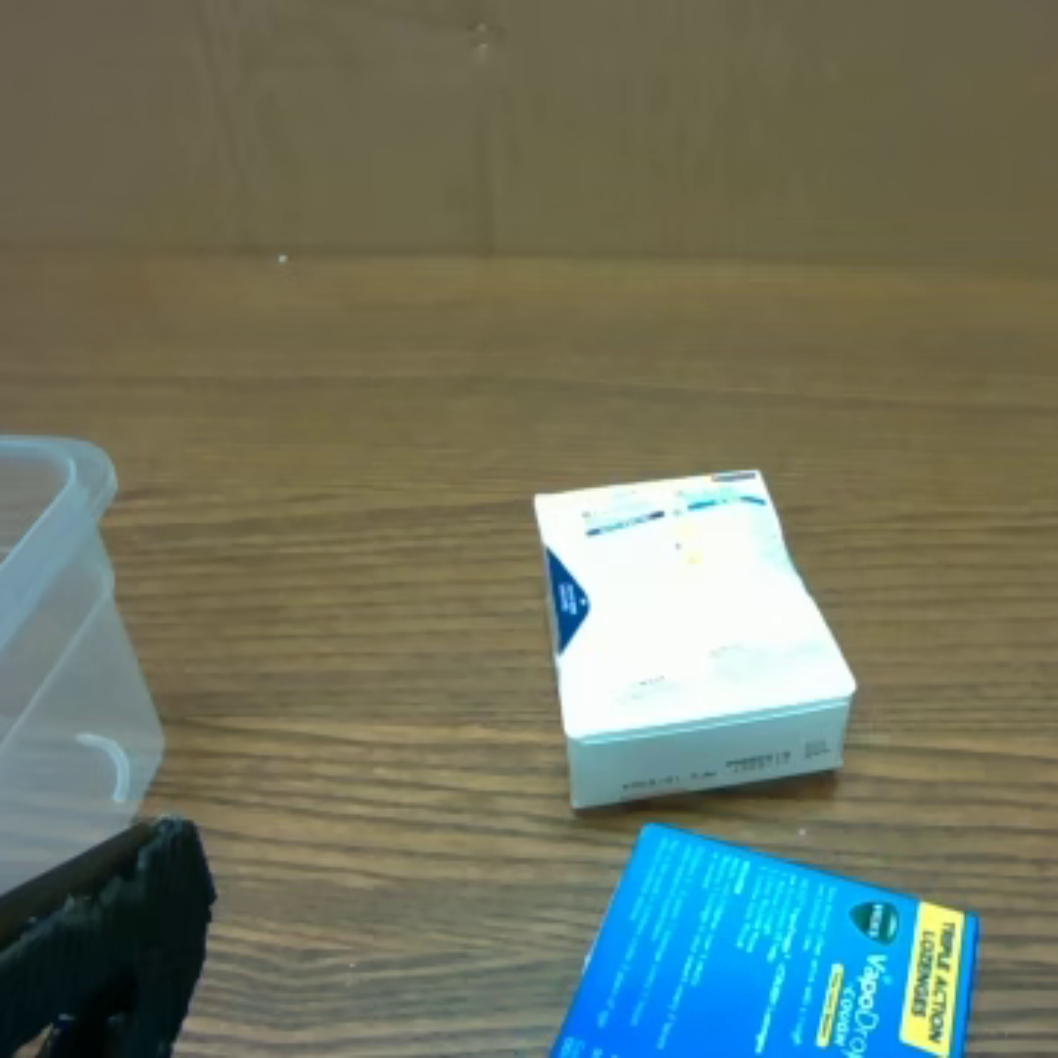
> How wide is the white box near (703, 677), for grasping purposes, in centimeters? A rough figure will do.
8 centimeters
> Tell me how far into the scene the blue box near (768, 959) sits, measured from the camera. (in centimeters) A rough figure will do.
21 centimeters
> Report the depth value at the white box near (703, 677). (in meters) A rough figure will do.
0.26 meters
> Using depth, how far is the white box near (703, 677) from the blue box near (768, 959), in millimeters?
76 millimeters
